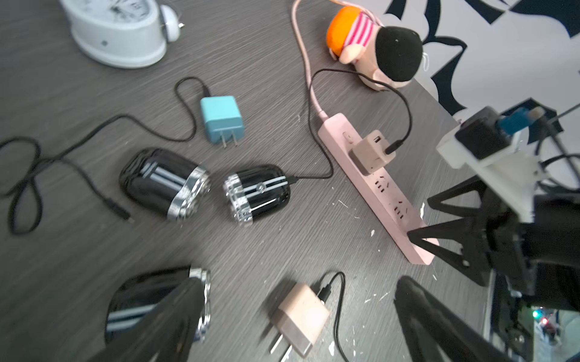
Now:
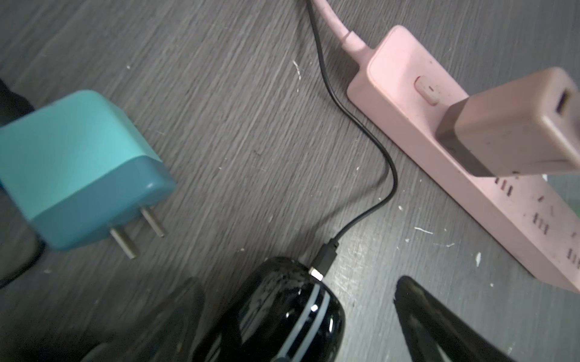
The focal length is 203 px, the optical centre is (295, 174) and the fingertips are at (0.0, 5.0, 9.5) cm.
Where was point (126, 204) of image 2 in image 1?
[230, 128]
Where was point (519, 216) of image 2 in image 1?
[386, 203]
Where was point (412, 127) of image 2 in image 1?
[340, 149]
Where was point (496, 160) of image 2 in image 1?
[365, 161]
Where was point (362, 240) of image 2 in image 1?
[310, 193]
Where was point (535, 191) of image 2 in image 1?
[396, 196]
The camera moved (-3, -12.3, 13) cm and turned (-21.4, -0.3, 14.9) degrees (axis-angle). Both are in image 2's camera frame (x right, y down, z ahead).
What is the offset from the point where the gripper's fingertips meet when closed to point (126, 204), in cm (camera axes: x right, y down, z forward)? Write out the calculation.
In image 1: (230, 128)
Lens distortion: small, but non-square pixels can throw off triangulation
Estimated depth ≈ 7.9 cm
Right of the camera = (x − centre x) × depth ÷ focal length = (126 − 295) × 7.9 ÷ 203 = -6.6 cm
Down from the camera = (y − centre y) × depth ÷ focal length = (204 − 174) × 7.9 ÷ 203 = 1.2 cm
Offset = (right, down, depth) − fingertips = (-6.6, 1.2, 7.9) − (0.0, 5.0, 9.5) = (-6.6, -3.8, -1.6) cm
Is that point where the fingertips would close? no
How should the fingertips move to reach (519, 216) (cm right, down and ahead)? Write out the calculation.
In image 1: (386, 203)
Lens distortion: small
Corrected for the turn = (386, 203) rotated by (21.4, 0.3, -14.9) degrees = (385, 101)
Shift in x = 385 − 519 = -134 px
Pixels from centre = 385 − 295 = 90 px
Depth = (focal length × move right − pixels from centre × move ahead) ÷ shift = (203 × (-3) − 90 × 13) ÷ (-134) = (-609 − 1170) ÷ (-134) = -1779 ÷ (-134) = 13.3 cm
Right of the camera ≈ 14.7 cm
Down from the camera ≈ 2.6 cm
Offset = (right, down, depth) − fingertips = (14.7, 2.6, 13.3) − (0.0, 5.0, 9.5) = (14.7, -2.4, 3.8) cm
Is that point where the fingertips would close? no
